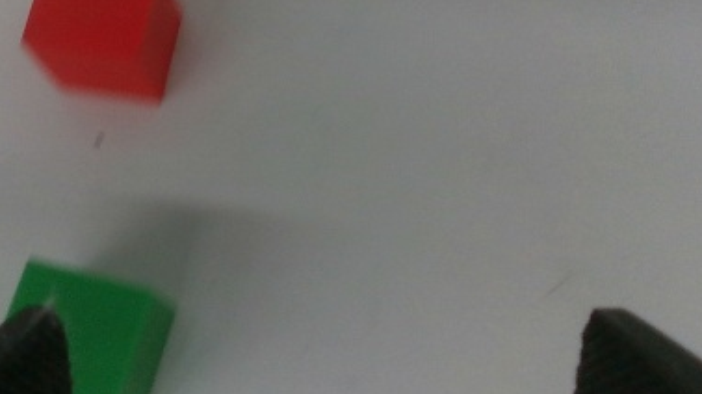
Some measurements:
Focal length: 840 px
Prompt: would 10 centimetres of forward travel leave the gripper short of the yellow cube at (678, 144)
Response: Not visible

Prompt: How far should I advance the hand so its fingertips are level with the red cube? Round it. Say it as you would aloud.
Response: Twenty-three centimetres

Prompt: In this image, is the green cube at (97, 342) less than 10 centimetres from the tips of the fingers?
Response: Nope

